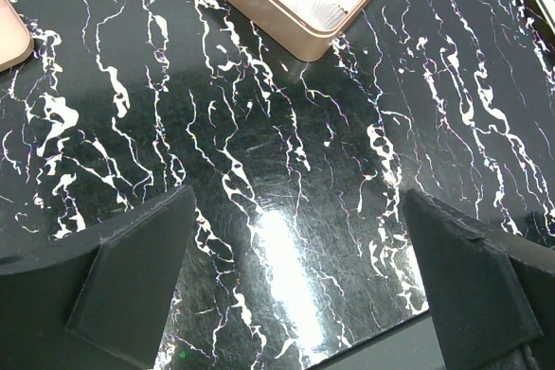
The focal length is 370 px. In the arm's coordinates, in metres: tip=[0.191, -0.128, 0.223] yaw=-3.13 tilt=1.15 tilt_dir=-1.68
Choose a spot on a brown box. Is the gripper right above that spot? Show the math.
Brown box: at (308, 43)
Spot straight below the gripper: (243, 229)
Gap right in the image ≈ 0.051 m
Gap up in the image ≈ 0.185 m
Image right, in the arm's axes = (cos(yaw), sin(yaw)) = (cos(-3.13), sin(-3.13)) = (-1.000, -0.012)
Image up, in the arm's axes = (-sin(yaw), cos(yaw)) = (0.012, -1.000)
Move = gap right × image right + gap up × image up = 0.051 × (-1.000, -0.012) + 0.185 × (0.012, -1.000) = (-0.049, -0.186) m
Goal = tip + move = (0.191, -0.128) + (-0.049, -0.186) = (0.142, -0.314) m
Distance to move = √((-0.049)² + (-0.186)²) = 0.192 m
Lined up (within 0.02 m)? 0.192 ≥ 0.02, so no
